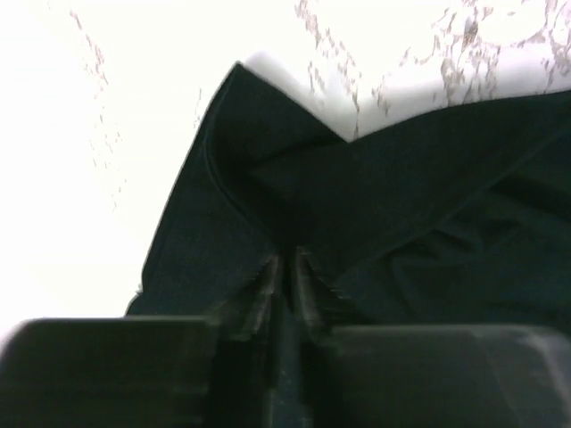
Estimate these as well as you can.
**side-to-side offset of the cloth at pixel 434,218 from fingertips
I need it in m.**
0.063m right, approximately.

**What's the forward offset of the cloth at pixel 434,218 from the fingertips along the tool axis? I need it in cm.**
1.2cm more.

